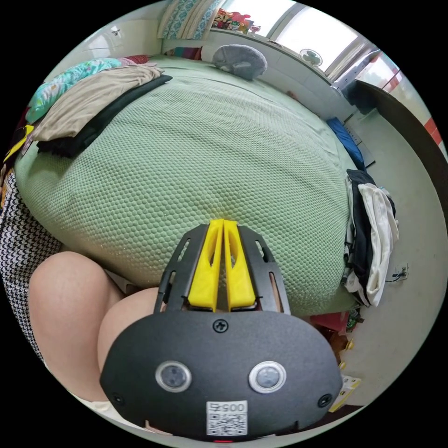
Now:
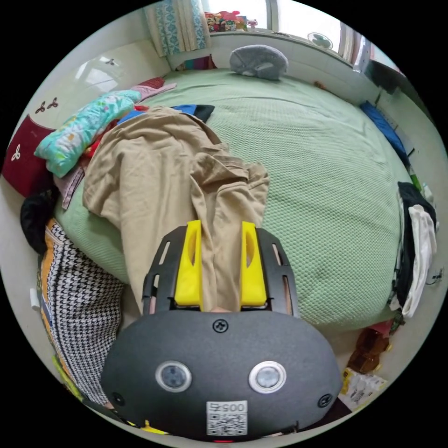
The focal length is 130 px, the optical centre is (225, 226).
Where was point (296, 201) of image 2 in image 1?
[212, 141]
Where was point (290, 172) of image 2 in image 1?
[216, 123]
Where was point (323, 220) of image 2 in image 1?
[241, 161]
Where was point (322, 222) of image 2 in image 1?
[240, 162]
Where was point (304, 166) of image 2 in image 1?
[232, 122]
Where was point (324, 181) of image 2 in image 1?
[252, 136]
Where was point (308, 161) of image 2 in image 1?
[240, 121]
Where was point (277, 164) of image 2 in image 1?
[205, 116]
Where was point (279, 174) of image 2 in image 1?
[202, 121]
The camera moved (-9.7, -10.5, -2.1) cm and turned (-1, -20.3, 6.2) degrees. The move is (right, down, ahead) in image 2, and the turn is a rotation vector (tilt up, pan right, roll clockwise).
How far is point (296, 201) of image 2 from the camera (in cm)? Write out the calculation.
Match in image 1: (212, 141)
Lens distortion: too large to triangulate
Depth ≈ 21.4 cm
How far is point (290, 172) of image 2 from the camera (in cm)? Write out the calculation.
Match in image 1: (216, 123)
Lens distortion: too large to triangulate
Depth ≈ 22.9 cm
